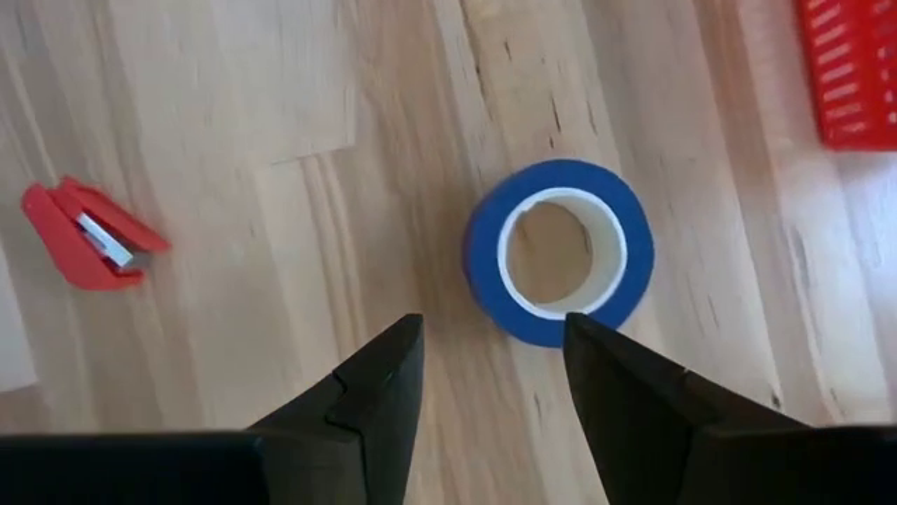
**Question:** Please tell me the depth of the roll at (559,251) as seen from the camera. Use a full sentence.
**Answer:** Relative to the camera, the roll at (559,251) sits at a depth of 170 mm.

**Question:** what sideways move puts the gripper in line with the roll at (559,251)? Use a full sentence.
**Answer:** Laterally, the roll at (559,251) lies away from the gripper tips by 27 mm right.

